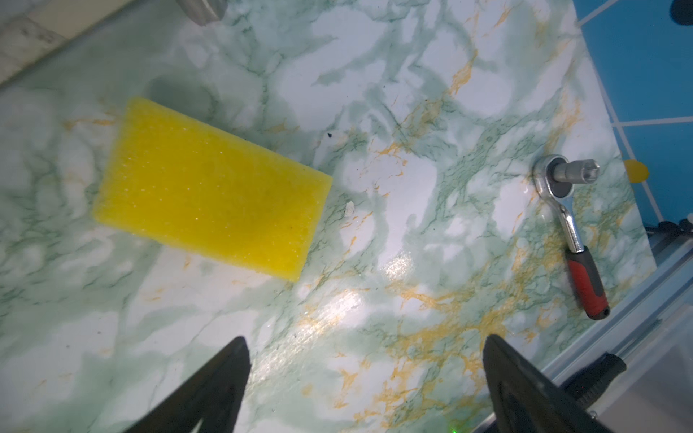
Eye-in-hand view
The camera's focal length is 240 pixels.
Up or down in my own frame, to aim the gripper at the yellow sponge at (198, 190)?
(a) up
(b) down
(a)
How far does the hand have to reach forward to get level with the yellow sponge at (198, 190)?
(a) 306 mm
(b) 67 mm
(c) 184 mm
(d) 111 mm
(b)
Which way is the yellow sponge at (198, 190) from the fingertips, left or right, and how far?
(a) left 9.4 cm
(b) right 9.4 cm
(a)
